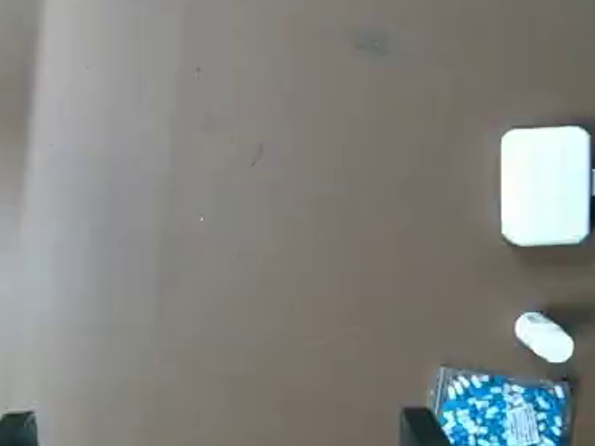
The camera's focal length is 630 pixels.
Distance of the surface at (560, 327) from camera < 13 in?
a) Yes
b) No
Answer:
b)
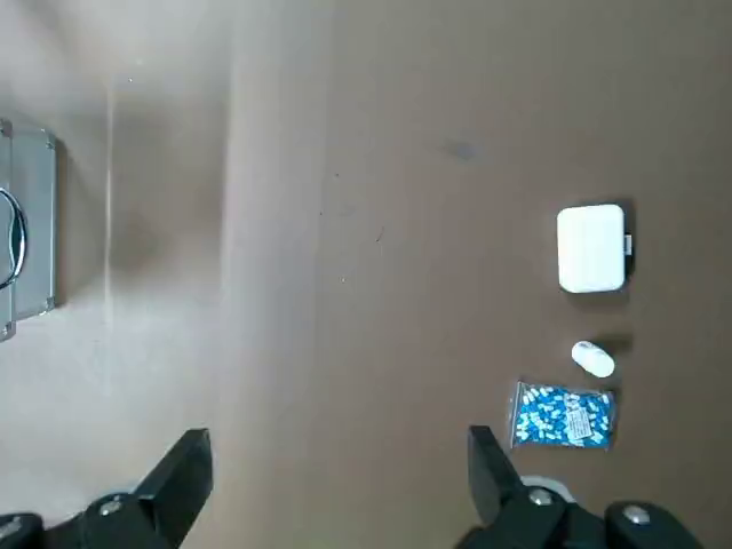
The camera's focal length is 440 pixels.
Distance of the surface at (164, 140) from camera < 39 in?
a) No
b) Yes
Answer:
b)
